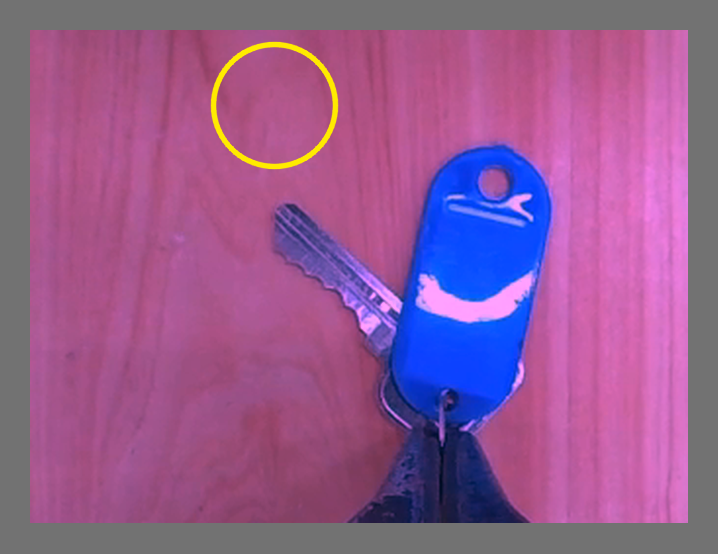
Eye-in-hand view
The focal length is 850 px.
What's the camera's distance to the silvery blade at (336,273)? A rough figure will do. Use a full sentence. The distance between the lens and the silvery blade at (336,273) is 15 centimetres.
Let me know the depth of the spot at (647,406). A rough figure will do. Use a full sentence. The range from the camera to the spot at (647,406) is 15 centimetres.
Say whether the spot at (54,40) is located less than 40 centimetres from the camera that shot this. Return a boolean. True
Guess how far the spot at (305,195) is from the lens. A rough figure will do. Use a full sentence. In this image, the depth of the spot at (305,195) is roughly 15 centimetres.
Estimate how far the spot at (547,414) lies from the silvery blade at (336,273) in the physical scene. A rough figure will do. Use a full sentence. A straight line from the silvery blade at (336,273) to the spot at (547,414) would be 5 centimetres long.
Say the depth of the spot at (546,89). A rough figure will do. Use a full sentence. The camera sees the spot at (546,89) at a depth of 15 centimetres.
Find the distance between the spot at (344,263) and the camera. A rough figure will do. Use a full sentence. Looking through the camera, the spot at (344,263) is about 15 centimetres away.
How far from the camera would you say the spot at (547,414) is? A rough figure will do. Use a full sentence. The camera is separated from the spot at (547,414) by 15 centimetres.
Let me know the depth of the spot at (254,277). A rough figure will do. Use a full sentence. The z-distance from the camera to the spot at (254,277) is 15 centimetres.
